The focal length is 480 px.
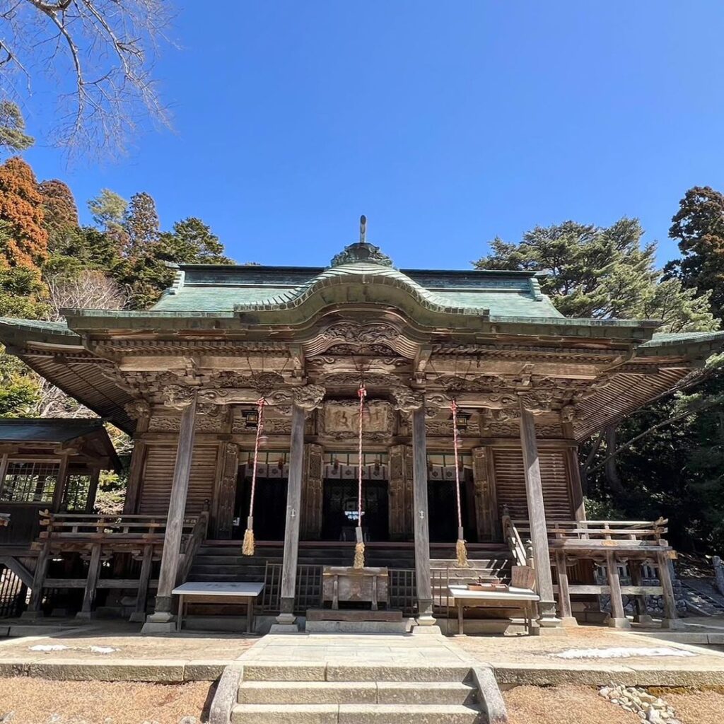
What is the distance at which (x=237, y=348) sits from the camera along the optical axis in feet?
29.9

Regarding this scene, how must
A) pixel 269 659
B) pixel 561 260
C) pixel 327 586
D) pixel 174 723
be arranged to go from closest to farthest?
1. pixel 174 723
2. pixel 269 659
3. pixel 327 586
4. pixel 561 260

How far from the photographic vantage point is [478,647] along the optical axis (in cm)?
679

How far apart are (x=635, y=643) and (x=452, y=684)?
4101 mm

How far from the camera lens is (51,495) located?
1287 cm

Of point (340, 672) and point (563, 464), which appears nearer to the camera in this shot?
point (340, 672)

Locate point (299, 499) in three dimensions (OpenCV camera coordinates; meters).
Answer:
(-1.14, 2.50, 8.63)

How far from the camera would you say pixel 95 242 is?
38.3 metres

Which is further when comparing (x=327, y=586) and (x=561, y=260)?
(x=561, y=260)

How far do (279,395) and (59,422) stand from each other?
23.9 ft

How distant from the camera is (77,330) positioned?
8586 mm

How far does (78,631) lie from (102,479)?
18.6 m

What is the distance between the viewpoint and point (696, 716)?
14.7 feet

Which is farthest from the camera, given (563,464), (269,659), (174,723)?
(563,464)

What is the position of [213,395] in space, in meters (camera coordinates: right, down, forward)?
(-3.08, 0.70, 9.84)

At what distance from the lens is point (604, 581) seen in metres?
17.8

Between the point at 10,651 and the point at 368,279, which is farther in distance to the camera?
the point at 368,279

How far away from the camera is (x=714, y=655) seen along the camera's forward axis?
604 centimetres

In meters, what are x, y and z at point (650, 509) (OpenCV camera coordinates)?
(14.68, 7.51, 24.20)

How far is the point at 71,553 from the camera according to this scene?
11.6 m

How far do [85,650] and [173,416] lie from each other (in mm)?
6887

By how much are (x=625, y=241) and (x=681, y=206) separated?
491cm

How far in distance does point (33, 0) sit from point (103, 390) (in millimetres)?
8111
